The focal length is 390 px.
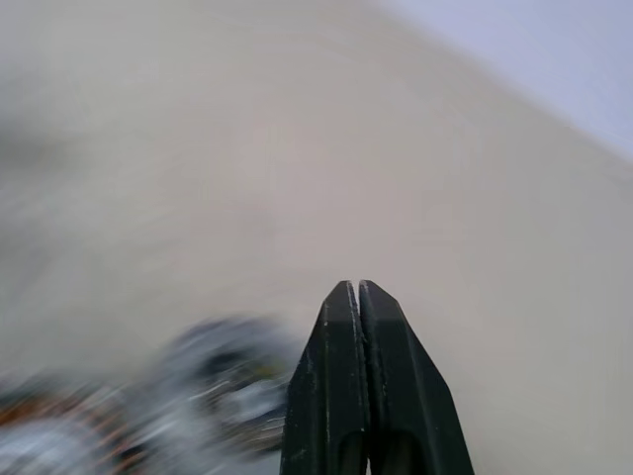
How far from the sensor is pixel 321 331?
0.262 ft

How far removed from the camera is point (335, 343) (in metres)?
0.076

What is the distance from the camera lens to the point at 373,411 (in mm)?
67

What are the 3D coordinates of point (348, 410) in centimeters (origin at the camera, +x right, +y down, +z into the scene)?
(0.6, 2.9, 6.4)

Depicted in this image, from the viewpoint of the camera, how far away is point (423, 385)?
6.8 cm

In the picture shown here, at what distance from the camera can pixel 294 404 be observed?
6.9cm

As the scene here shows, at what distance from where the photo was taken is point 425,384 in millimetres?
68

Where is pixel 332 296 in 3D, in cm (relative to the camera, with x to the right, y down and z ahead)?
(0.5, 1.4, 9.1)

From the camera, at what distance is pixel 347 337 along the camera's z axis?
0.077 meters

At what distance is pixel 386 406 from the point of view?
0.065 metres

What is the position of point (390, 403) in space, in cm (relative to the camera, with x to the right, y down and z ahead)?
(1.3, 2.8, 6.5)

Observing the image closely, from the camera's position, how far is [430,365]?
0.237ft
